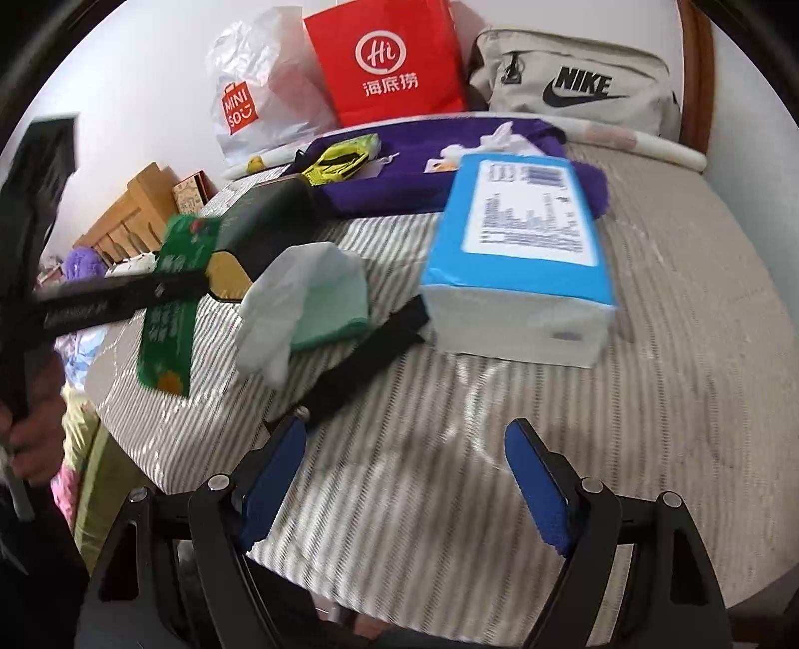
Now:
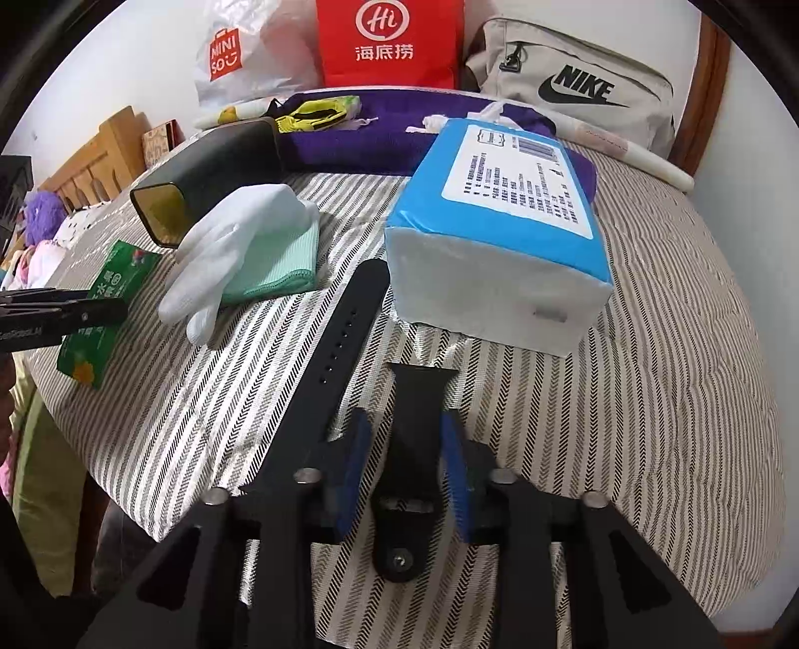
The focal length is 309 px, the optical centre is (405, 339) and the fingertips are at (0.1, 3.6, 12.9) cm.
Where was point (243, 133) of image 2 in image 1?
[278, 194]
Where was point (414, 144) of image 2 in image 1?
[435, 186]
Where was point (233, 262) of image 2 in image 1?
[296, 318]
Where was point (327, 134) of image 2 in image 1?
[355, 182]
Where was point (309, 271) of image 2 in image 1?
[364, 318]
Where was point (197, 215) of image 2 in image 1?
[252, 274]
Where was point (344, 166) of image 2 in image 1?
[377, 211]
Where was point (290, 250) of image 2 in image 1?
[343, 301]
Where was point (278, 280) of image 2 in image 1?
[338, 329]
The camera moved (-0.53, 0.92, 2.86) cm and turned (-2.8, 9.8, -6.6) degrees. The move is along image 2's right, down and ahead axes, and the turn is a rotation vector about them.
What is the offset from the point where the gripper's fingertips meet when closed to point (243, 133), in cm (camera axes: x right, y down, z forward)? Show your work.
Same point in image 1: (278, 194)
Lens distortion: too large to triangulate
Estimated depth ≈ 17.7 cm
Right of the camera ≈ -12.8 cm
Down from the camera ≈ -16.2 cm
Offset = (right, down, depth) − fingertips = (-12.8, -16.2, 17.7) − (0.1, 3.6, 12.9) = (-12.9, -19.8, 4.8) cm
Between the fingers? no
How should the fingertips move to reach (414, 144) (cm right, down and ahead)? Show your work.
Same point in image 1: (435, 186)
Lens distortion: too large to triangulate
Estimated depth ≈ 20.6 cm
Right of the camera ≈ 0.7 cm
Down from the camera ≈ -15.3 cm
Offset = (right, down, depth) − fingertips = (0.7, -15.3, 20.6) − (0.1, 3.6, 12.9) = (0.6, -18.9, 7.7) cm
Between the fingers? no
